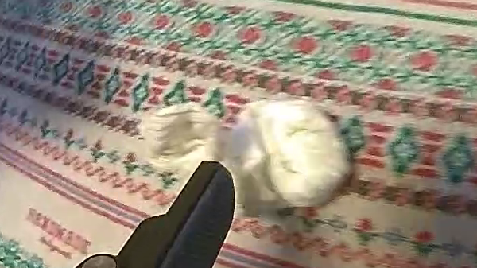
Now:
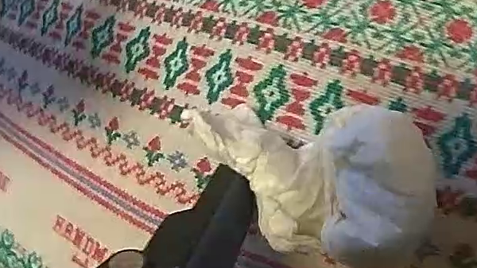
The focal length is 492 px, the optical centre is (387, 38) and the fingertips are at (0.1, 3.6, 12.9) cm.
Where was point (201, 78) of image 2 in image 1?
[129, 94]
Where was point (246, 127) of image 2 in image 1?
[155, 125]
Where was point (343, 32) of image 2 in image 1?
[223, 52]
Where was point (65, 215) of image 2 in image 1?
[48, 214]
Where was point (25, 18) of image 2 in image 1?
[3, 59]
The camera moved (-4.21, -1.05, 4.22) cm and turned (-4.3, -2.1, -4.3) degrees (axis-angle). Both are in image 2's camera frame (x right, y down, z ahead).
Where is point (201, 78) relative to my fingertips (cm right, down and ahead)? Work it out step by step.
Same point in image 1: (129, 94)
Lens distortion: too large to triangulate
Depth ≈ 14.0 cm
Right of the camera ≈ -5.6 cm
Down from the camera ≈ 1.2 cm
Offset = (right, down, depth) - fingertips = (-5.6, 1.2, 14.0) - (0.1, 3.6, 12.9) = (-5.7, -2.4, 1.1) cm
Would closing now pinch that exact spot? no
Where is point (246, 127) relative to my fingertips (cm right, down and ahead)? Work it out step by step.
Same point in image 1: (155, 125)
Lens distortion: too large to triangulate
Depth ≈ 12.5 cm
Right of the camera ≈ -3.8 cm
Down from the camera ≈ 2.3 cm
Offset = (right, down, depth) - fingertips = (-3.8, 2.3, 12.5) - (0.1, 3.6, 12.9) = (-3.9, -1.3, -0.4) cm
Would closing now pinch that exact spot? maybe
